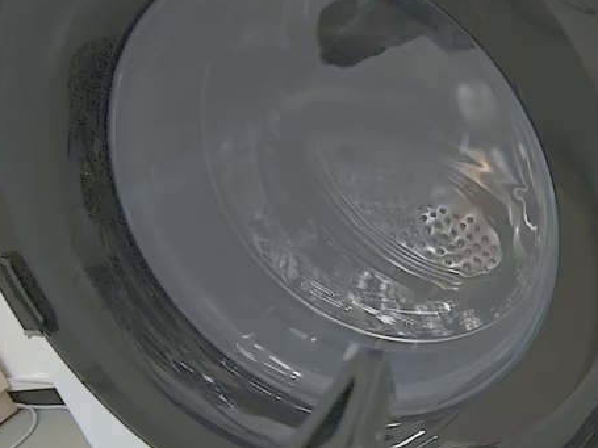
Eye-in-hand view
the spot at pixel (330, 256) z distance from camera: 47 centimetres.
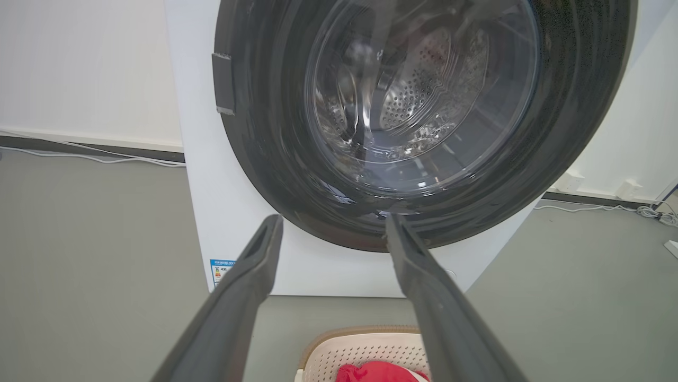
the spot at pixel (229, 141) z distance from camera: 33 centimetres.
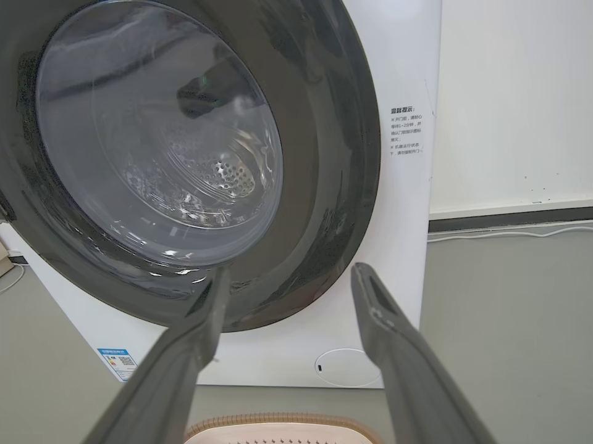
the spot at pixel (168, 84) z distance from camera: 33 centimetres.
